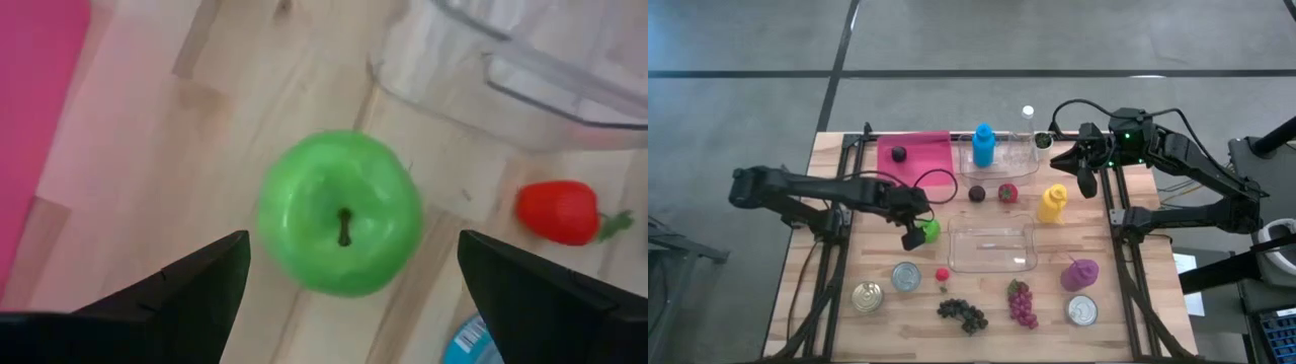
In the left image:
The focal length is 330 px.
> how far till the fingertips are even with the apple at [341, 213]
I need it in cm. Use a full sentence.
In the gripper's forward direction, the gap from the tips to the apple at [341, 213] measures 2.9 centimetres.
